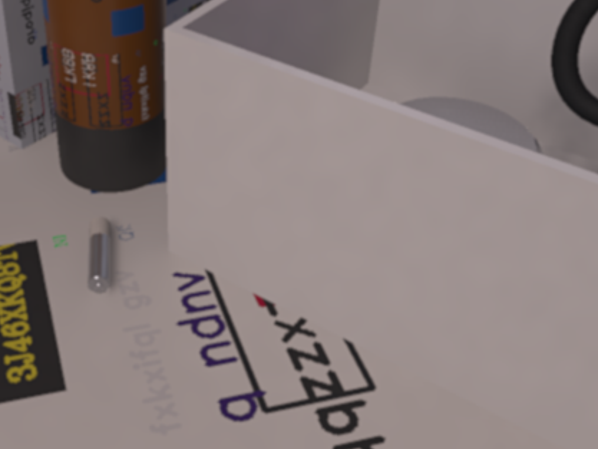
The direct distance between the point at (588, 211) and the battery @ (99, 256) works out to 22 cm.
From the look of it, the battery @ (99, 256) is 42 cm from the camera.
Along the camera's viewing axis, the point at (435, 165) is 33 cm out.
The distance between the lens and the point at (446, 383) is 39 cm.
Given the point at (524, 167) and the point at (465, 43), the farther one from the lens is the point at (465, 43).
The camera's distance to the point at (389, 32) comes out to 55 cm.
The distance between the lens and the point at (452, 115) is 48 cm.
